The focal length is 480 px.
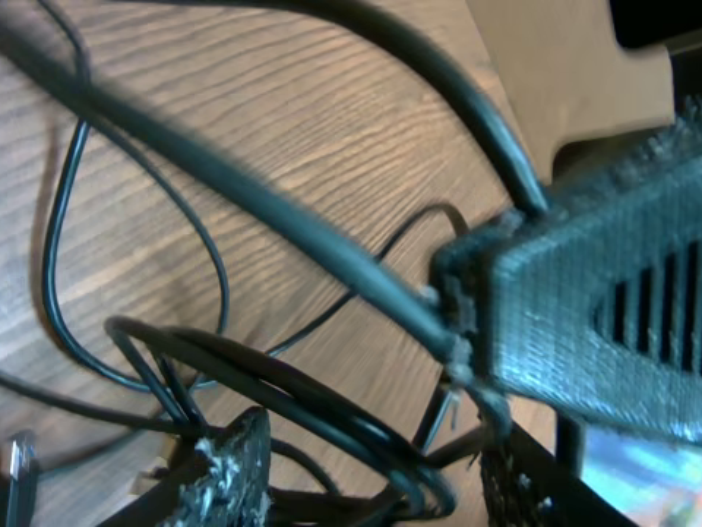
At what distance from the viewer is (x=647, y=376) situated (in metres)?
0.056

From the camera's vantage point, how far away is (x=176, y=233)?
26.9 centimetres

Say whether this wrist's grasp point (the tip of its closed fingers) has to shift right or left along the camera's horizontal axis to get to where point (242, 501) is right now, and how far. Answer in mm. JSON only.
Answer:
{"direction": "left", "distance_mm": 23}

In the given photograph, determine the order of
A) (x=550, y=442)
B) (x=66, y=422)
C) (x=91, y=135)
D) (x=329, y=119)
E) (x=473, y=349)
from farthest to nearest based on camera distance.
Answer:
(x=550, y=442)
(x=329, y=119)
(x=91, y=135)
(x=66, y=422)
(x=473, y=349)

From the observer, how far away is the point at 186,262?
0.885ft

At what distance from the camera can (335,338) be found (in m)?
0.338

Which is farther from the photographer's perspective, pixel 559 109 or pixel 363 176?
pixel 559 109

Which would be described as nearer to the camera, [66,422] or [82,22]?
[66,422]

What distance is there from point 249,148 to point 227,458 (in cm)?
27.5

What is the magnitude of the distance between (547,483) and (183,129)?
28.0 cm

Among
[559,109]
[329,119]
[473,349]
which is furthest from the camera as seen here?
[559,109]

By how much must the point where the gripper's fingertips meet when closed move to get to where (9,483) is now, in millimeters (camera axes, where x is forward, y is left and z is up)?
(99, 139, -53)

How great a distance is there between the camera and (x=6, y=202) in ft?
0.708

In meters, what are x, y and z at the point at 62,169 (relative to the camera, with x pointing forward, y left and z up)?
(0.235, 0.137, 0.045)

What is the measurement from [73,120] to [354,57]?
0.265m

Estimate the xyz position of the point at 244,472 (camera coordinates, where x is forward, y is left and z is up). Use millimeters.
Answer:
(78, 17, -34)

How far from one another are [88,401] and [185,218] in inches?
4.18

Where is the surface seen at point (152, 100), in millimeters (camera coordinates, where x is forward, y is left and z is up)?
(278, 112, 93)

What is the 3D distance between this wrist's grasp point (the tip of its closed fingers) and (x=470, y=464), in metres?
0.368

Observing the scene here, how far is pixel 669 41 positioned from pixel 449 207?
0.392 meters

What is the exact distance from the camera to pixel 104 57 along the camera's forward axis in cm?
26.3

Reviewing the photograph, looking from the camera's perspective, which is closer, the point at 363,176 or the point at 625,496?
the point at 363,176

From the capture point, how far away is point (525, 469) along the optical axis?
0.067 metres

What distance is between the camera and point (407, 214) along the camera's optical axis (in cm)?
43.8

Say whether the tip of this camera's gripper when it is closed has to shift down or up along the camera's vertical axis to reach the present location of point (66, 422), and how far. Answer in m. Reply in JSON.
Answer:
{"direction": "down", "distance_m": 0.035}

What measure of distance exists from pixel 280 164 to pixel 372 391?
0.581 ft

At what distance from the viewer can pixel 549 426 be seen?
555 millimetres
